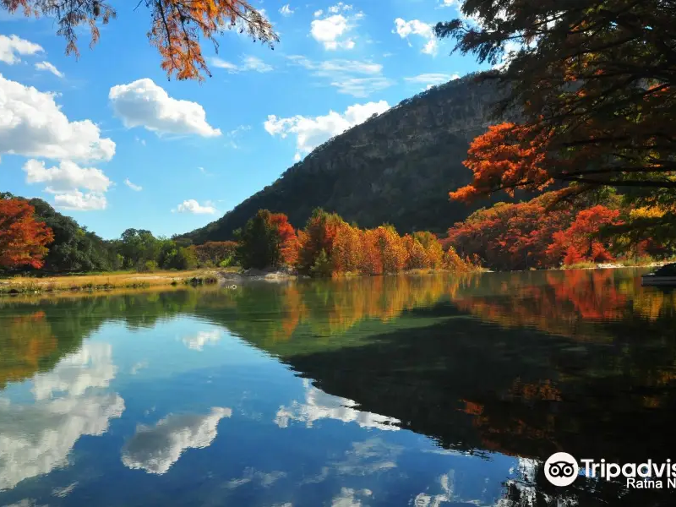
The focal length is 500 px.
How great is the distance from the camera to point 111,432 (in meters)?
5.65

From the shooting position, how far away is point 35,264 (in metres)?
46.5

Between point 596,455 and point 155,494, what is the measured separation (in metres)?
3.68

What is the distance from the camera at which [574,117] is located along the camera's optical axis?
8912 millimetres

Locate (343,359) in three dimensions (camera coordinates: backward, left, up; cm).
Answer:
(-900, -10, -191)

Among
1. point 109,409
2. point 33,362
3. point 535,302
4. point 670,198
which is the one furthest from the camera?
point 535,302

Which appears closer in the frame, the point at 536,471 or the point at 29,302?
the point at 536,471

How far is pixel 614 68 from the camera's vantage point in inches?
310

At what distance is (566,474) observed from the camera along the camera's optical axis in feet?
13.1

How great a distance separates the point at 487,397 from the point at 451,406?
55 cm

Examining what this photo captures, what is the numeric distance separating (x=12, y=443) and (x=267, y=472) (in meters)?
3.03

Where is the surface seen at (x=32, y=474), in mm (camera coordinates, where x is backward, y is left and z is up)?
(-4564, 2731, -1979)

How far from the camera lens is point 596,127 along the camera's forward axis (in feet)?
26.4

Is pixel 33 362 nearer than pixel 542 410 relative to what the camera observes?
No

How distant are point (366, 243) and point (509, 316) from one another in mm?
46098

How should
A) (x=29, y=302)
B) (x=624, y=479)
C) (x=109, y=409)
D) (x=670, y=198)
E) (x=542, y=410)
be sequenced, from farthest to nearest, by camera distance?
(x=29, y=302) > (x=670, y=198) > (x=109, y=409) > (x=542, y=410) > (x=624, y=479)

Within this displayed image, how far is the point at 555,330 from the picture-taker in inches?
428

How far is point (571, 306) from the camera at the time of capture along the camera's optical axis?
51.6 ft

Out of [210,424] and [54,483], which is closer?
[54,483]

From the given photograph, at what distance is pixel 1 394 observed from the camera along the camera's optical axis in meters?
7.52

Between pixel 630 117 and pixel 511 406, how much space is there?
668 cm

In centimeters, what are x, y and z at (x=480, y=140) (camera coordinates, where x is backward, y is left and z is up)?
(-1148, -330, 261)

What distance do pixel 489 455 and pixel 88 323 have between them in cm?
1557
